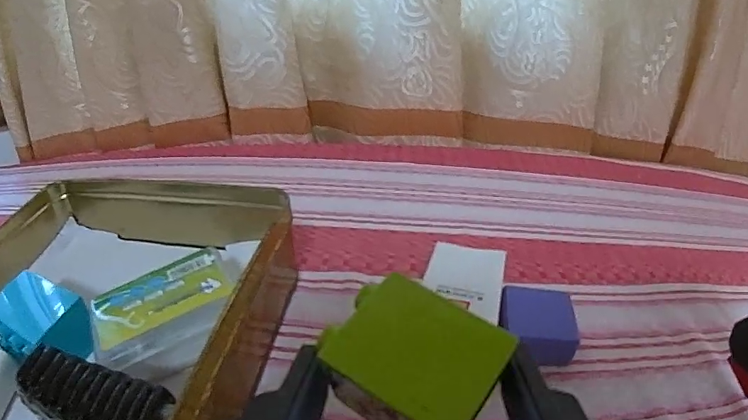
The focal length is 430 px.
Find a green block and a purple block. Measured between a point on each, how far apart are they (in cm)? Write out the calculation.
Green block: pixel (415, 361), depth ~ 9.6 cm
Purple block: pixel (541, 316), depth ~ 20.9 cm
Gap across the image ~ 6.4 cm
Depth gap = 20.9 - 9.6 = 11.3 cm
Total distance = sqrt(gap across the image**2 + depth gap**2) = sqrt(6.4**2 + 11.3**2) = 13.0 cm
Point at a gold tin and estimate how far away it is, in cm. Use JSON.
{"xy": [143, 211], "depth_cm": 24.5}
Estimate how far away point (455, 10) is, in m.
0.361
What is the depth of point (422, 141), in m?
0.444
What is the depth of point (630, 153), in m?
0.467
